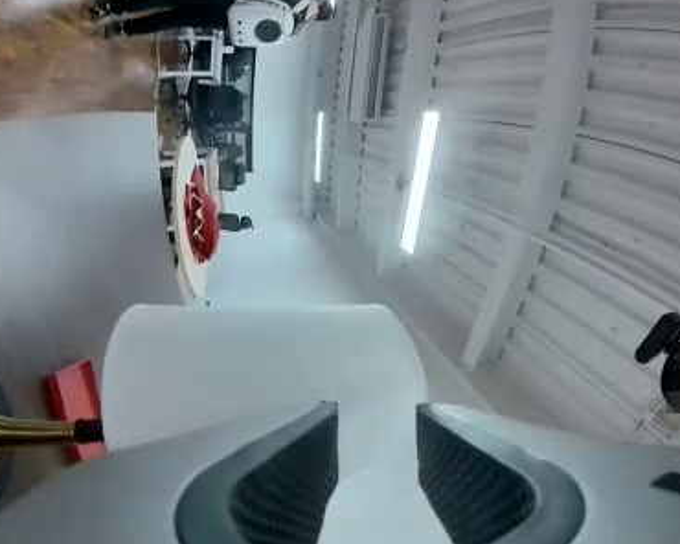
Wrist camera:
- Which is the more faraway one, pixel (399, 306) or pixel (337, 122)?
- Probably pixel (337, 122).
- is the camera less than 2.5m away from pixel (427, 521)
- yes
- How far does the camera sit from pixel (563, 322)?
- Around 1.74m.
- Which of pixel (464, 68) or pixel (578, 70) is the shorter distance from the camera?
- Should be pixel (578, 70).
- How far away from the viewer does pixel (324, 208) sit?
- Roughly 5.90m.
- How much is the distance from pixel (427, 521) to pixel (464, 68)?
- 3.86m
